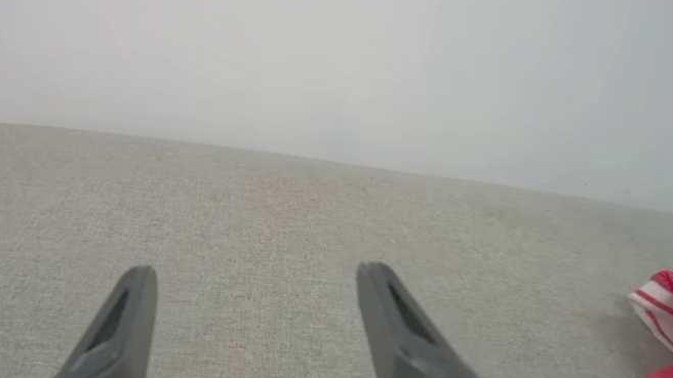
| the spot at x=560, y=271 z-depth (inches) | 15.9 |
| the spot at x=560, y=271 / the spot at x=273, y=358 distance (inches) | 9.5 |
| measured distance the spot at x=548, y=236 to the spot at x=173, y=159 (inches) | 13.1 |
